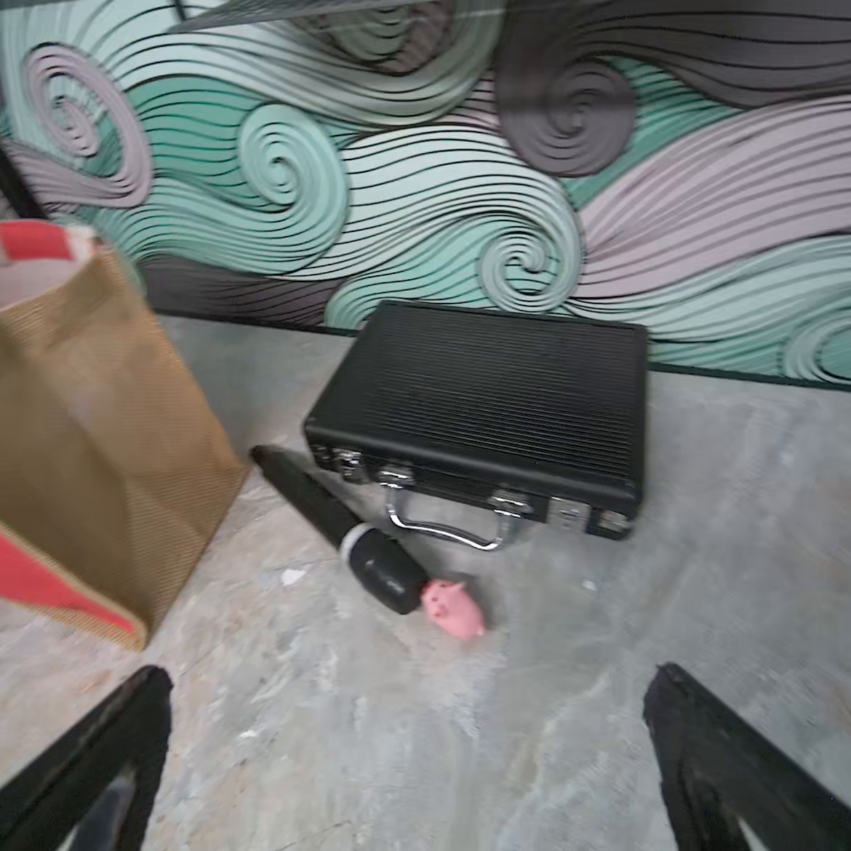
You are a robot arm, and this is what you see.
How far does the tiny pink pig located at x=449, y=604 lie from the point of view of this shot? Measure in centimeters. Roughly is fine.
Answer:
35
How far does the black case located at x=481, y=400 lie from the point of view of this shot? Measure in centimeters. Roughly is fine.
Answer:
44
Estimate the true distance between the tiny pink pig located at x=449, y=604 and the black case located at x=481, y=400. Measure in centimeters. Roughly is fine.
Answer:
18
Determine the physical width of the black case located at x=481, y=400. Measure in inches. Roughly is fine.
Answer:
11
